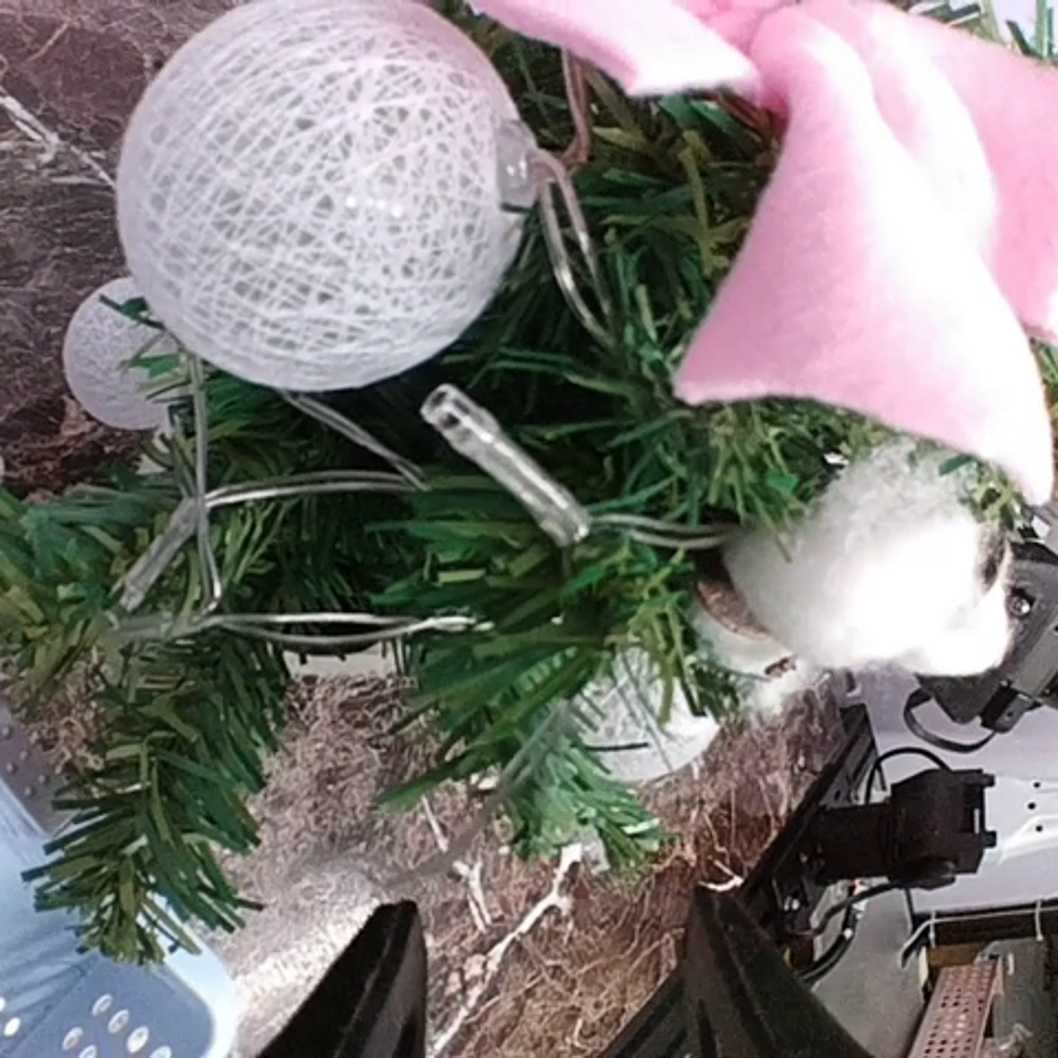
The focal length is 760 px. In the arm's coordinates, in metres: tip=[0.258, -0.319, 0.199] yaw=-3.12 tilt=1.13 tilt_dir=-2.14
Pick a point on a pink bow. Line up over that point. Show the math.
Pink bow: at (933, 225)
Where the gripper would land: (119, 861)
Gap right in the picture ≈ -0.021 m, ignoring height (the point only appears right of the landing spot because of the viewpoint)
Gap up in the picture ≈ 0.064 m
Picture right, in the arm's axes = (cos(yaw), sin(yaw)) = (cos(-3.12), sin(-3.12)) = (-1.000, -0.022)
Picture up, in the arm's axes = (-sin(yaw), cos(yaw)) = (0.022, -1.000)
Move = gap right × picture right + gap up × picture up = -0.021 × (-1.000, -0.022) + 0.064 × (0.022, -1.000) = (0.022, -0.064) m
New position = tip + move = (0.258, -0.319) + (0.022, -0.064) = (0.280, -0.383) m
Length of the move = √(0.022² + (-0.064)²) = 0.068 m
Already lined up (within 0.02 m)? 0.068 ≥ 0.02, so no
